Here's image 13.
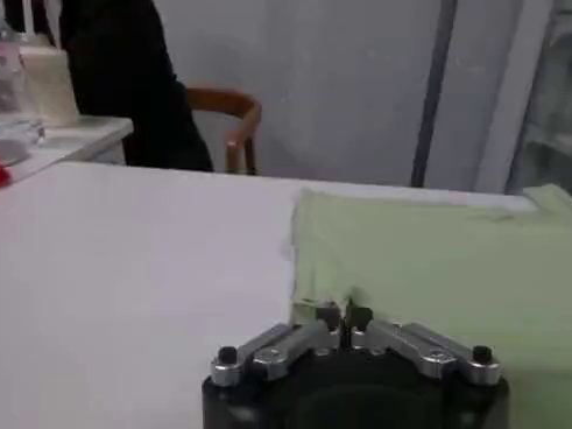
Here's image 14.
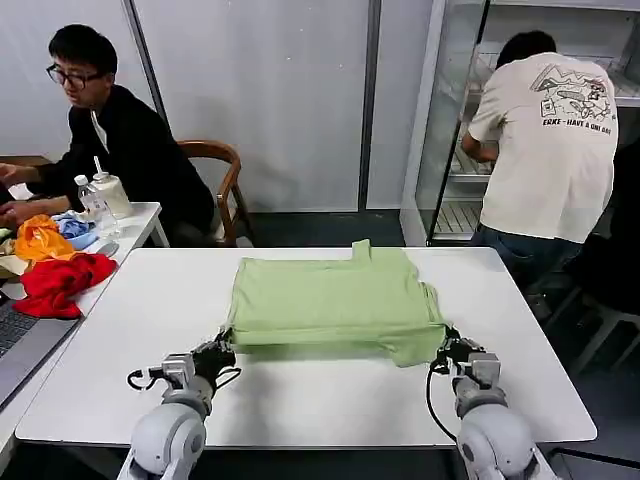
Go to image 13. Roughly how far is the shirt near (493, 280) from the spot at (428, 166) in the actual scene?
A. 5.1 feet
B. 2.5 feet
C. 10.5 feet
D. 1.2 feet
A.
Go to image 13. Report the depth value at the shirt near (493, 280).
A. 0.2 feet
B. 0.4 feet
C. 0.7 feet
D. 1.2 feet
D.
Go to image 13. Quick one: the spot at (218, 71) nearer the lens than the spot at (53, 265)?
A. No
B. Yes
A.
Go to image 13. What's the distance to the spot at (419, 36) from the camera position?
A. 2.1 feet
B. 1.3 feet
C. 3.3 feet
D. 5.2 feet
D.
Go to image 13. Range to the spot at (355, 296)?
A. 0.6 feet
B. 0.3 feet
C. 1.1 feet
C.
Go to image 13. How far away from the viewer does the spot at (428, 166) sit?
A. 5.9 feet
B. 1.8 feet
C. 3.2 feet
A.
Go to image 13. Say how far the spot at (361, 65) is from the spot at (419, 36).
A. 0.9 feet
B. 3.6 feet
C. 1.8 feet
A.
